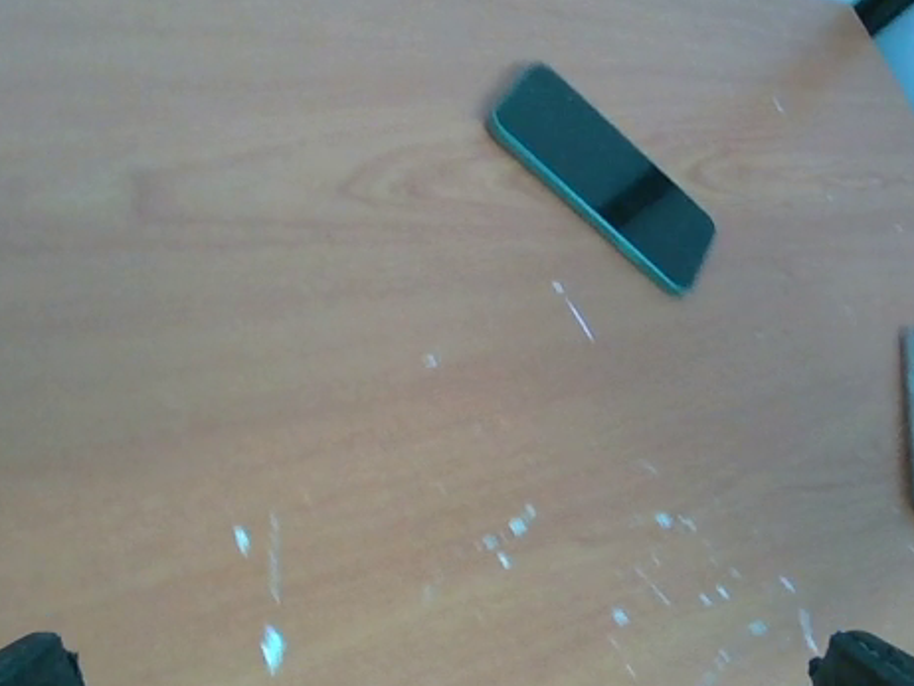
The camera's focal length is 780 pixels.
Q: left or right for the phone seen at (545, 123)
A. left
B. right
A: B
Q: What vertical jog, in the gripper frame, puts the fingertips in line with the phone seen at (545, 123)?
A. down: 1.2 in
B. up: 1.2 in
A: B
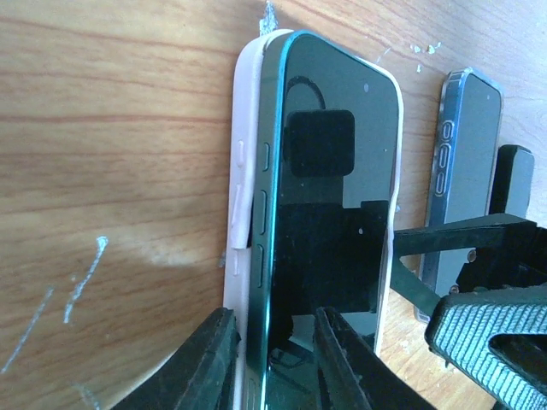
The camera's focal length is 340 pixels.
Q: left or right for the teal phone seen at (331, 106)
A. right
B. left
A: A
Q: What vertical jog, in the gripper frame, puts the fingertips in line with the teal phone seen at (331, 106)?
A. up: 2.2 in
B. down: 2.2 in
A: A
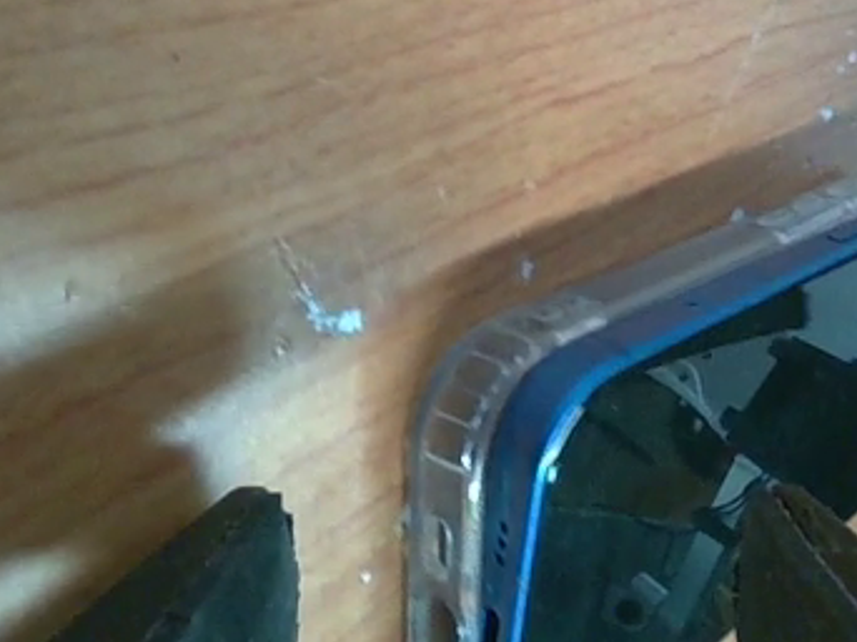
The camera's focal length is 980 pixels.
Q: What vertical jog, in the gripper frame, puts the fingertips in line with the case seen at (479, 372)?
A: Up: 0.1 in.
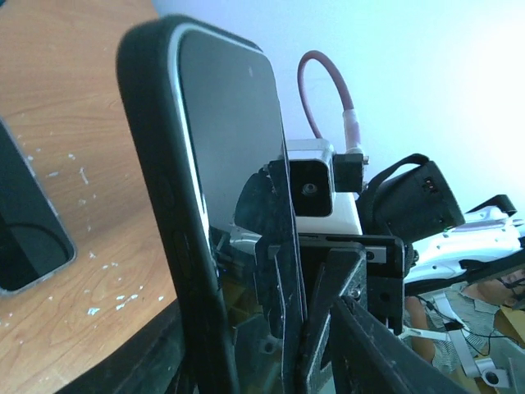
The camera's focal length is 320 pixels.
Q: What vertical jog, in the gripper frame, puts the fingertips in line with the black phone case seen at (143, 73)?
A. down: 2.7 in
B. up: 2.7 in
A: B
